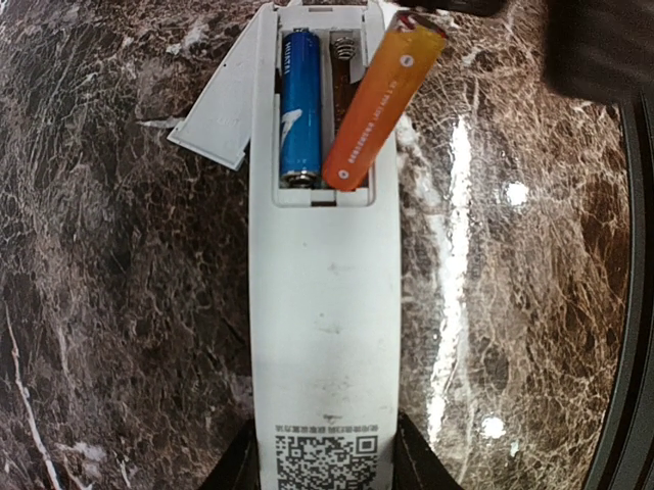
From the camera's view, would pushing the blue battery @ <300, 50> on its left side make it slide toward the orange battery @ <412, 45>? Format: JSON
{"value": "yes"}
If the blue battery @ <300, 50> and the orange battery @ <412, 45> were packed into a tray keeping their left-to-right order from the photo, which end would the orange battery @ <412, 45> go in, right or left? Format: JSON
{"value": "right"}
